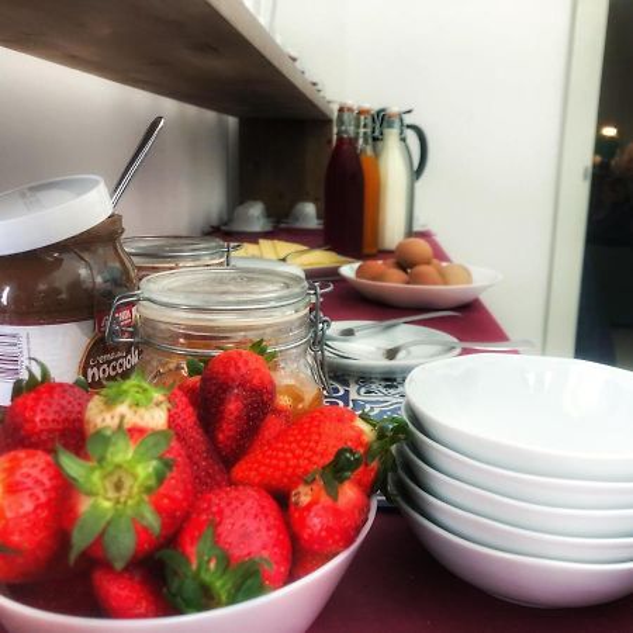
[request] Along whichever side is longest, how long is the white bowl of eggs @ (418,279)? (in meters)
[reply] 0.20
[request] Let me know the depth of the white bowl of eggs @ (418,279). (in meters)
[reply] 1.35
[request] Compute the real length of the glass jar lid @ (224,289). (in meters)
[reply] 0.11
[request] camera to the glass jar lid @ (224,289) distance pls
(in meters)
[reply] 0.74
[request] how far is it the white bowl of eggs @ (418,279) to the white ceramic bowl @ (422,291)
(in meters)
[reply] 0.04
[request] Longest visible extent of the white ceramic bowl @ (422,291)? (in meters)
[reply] 0.19
